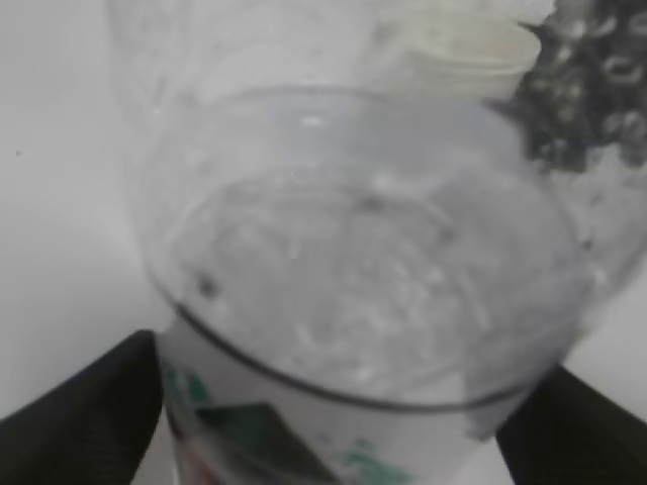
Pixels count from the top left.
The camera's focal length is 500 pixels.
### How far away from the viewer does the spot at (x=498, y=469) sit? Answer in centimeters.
17.0 centimeters

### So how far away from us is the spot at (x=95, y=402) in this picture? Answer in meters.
0.087 meters

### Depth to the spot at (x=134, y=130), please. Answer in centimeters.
29.3 centimeters

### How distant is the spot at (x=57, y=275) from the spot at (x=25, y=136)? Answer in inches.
4.3 inches

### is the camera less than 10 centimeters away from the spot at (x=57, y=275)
no

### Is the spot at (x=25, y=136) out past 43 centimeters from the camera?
no

